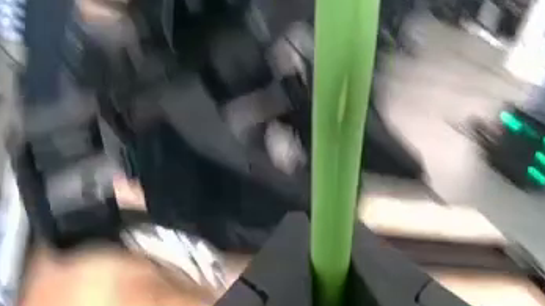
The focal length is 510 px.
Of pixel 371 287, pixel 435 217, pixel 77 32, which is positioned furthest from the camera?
pixel 435 217

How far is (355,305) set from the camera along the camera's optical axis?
0.080 m

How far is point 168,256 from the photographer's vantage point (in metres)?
0.578

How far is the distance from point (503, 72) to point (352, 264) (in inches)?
205.06

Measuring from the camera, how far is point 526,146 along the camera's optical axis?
3512 mm

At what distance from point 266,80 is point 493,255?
689 mm

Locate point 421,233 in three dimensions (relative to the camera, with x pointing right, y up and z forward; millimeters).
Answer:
(232, -124, 793)

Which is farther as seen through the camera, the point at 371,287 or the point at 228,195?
the point at 228,195

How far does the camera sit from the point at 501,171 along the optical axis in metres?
3.675

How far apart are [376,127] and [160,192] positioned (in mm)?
95

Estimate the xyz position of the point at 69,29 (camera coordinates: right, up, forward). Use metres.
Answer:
(-0.198, 0.122, 0.498)

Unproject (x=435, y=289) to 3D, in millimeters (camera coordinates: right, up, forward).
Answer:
(23, -19, 72)

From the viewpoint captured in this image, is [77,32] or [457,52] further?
[457,52]

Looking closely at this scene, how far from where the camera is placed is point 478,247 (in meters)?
0.800

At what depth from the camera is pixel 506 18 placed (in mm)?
4716

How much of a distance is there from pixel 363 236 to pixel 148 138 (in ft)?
0.463

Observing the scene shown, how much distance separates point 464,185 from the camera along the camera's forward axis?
3.310 meters

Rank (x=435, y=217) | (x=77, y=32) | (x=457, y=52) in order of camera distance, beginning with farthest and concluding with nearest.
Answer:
1. (x=457, y=52)
2. (x=435, y=217)
3. (x=77, y=32)

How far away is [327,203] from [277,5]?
17.5 centimetres

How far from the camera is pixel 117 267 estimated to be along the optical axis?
0.575 meters

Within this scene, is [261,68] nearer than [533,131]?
Yes

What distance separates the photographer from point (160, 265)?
594 millimetres

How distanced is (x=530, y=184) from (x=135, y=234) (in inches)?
137.29
